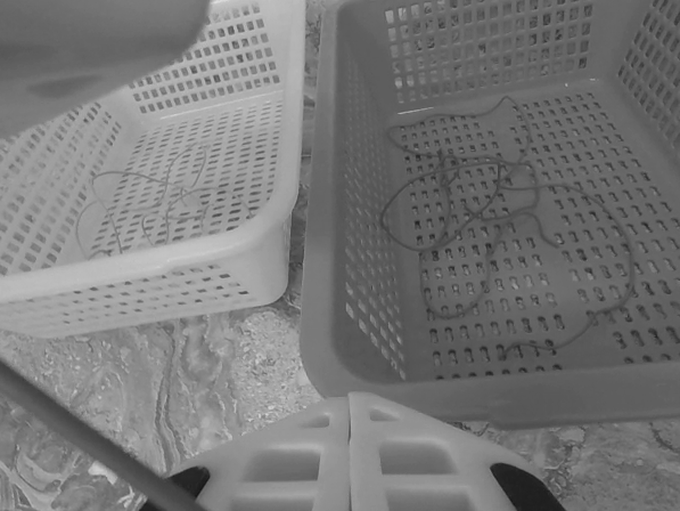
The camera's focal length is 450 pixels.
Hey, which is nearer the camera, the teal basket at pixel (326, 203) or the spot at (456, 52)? That would be the teal basket at pixel (326, 203).
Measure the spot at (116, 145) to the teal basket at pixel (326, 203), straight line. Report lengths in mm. 354 mm or so.
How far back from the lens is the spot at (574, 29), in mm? The spot at (574, 29) sits about 363 mm away.
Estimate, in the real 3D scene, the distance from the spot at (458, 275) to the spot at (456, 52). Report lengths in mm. About 209 mm, straight-line.
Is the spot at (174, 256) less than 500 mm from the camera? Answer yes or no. Yes.
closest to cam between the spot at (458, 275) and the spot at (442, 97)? The spot at (458, 275) is nearer the lens.
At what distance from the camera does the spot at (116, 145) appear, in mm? Depth: 463 mm.
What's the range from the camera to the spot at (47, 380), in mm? Maybe 311 mm.
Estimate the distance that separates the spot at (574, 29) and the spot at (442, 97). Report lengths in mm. approx 119 mm
